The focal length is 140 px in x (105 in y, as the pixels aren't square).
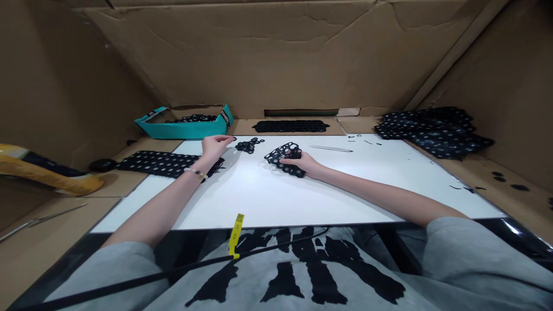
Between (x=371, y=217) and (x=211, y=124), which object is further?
(x=211, y=124)

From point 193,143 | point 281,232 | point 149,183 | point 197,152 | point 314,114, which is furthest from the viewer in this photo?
point 314,114

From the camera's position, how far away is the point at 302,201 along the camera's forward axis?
0.327 metres

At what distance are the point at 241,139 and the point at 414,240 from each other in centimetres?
63.8

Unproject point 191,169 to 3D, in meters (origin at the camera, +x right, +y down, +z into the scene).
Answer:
(-0.207, 0.049, 0.320)

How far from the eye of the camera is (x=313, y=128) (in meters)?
0.579

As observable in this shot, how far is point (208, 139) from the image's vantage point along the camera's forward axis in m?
0.385

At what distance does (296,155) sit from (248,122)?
0.381 m

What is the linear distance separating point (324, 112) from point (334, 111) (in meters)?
0.052

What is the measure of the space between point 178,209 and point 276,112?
608mm

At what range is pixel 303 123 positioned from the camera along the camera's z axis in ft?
2.033

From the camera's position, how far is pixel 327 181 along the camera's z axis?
346mm

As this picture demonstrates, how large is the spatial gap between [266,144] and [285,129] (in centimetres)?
13.0

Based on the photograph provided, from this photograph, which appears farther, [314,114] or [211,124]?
[314,114]

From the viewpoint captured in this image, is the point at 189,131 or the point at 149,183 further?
the point at 189,131

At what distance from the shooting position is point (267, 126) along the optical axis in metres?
0.610

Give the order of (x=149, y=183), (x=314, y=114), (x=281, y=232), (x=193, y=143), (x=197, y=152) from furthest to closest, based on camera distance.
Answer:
1. (x=314, y=114)
2. (x=193, y=143)
3. (x=197, y=152)
4. (x=149, y=183)
5. (x=281, y=232)

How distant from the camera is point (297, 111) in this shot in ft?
2.243

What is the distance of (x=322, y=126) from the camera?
23.91 inches

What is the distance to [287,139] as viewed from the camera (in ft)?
1.785

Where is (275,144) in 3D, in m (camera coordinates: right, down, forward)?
(-0.021, -0.047, 0.521)

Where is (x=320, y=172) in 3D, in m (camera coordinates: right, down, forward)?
(0.095, 0.062, 0.344)

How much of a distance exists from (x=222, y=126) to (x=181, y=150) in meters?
0.181
